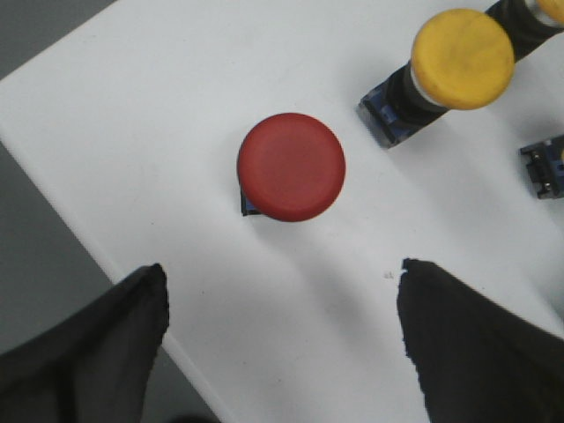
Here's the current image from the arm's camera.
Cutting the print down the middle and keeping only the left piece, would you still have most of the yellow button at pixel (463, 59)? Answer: No.
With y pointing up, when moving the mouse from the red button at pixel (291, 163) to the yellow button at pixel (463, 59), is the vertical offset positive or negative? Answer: Positive.
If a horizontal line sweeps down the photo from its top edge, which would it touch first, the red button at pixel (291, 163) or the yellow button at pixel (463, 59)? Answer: The yellow button.
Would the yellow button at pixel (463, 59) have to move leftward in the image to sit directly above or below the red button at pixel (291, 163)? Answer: Yes.
